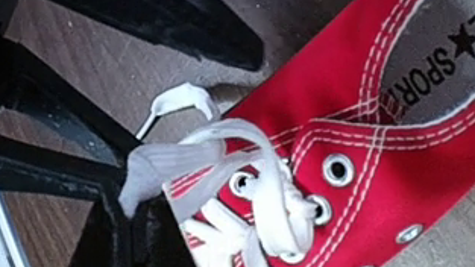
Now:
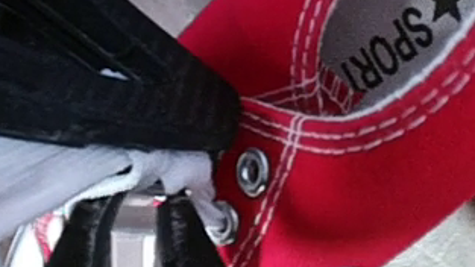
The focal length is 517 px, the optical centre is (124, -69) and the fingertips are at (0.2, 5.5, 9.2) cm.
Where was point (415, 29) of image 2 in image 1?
[442, 63]
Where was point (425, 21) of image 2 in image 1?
[450, 57]
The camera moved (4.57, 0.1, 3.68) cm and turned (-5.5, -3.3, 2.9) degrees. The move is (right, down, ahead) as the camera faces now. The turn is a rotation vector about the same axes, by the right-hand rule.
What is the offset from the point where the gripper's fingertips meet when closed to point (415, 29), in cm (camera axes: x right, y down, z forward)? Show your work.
Same point in image 1: (442, 63)
Lens distortion: too large to triangulate
Depth ≈ 9.4 cm
Right of the camera ≈ 6.0 cm
Down from the camera ≈ 2.0 cm
Offset = (right, down, depth) - fingertips = (6.0, 2.0, 9.4) - (0.2, 5.5, 9.2) = (5.8, -3.5, 0.2) cm
Between the fingers? no
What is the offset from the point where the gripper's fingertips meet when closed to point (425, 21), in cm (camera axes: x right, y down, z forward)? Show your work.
Same point in image 1: (450, 57)
Lens distortion: too large to triangulate
Depth ≈ 9.2 cm
Right of the camera ≈ 6.2 cm
Down from the camera ≈ 1.8 cm
Offset = (right, down, depth) - fingertips = (6.2, 1.8, 9.2) - (0.2, 5.5, 9.2) = (6.0, -3.7, 0.0) cm
Between the fingers? no
